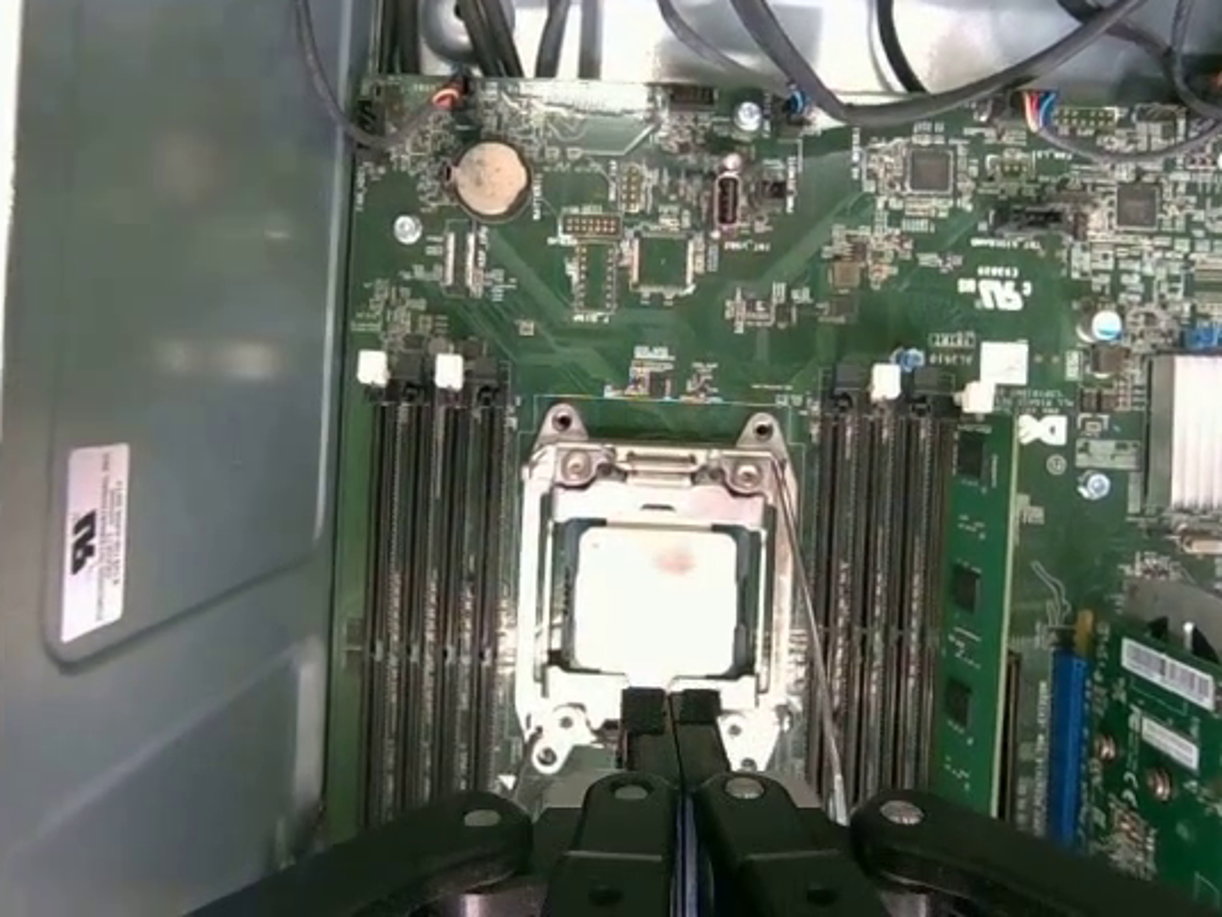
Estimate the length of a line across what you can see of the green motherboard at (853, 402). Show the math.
Physical size ≈ 18.1 cm
Edge pixels: (832, 786), (869, 132)
Size in the image = sqrt((869 - 832)^2 + (786 - 132)^2) = 655 px
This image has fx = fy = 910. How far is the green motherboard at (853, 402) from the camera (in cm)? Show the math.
Depth = focal length * physical size / size in the image = 910 * 18.1 / 655 = 25.1 cm
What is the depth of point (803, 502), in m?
0.251
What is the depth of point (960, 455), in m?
0.237
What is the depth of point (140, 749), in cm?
16.2
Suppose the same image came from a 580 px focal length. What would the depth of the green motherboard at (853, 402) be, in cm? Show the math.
Depth = focal length * physical size / size in the image = 580 * 18.1 / 655 = 16.0 cm
